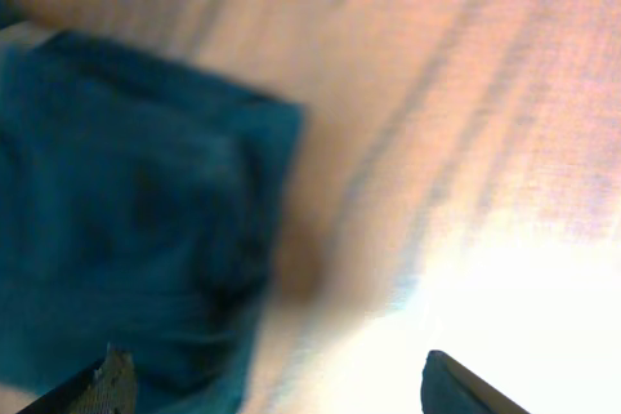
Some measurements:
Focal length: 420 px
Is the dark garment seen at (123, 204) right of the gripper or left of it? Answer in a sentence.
To reach the dark garment seen at (123, 204), the hand has to go left.
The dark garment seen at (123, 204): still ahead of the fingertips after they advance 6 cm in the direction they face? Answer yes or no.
no
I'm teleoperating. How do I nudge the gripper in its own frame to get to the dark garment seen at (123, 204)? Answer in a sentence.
It's 3.9 cm to the left, 3.4 cm up and 2.5 cm forward in the gripper's frame.
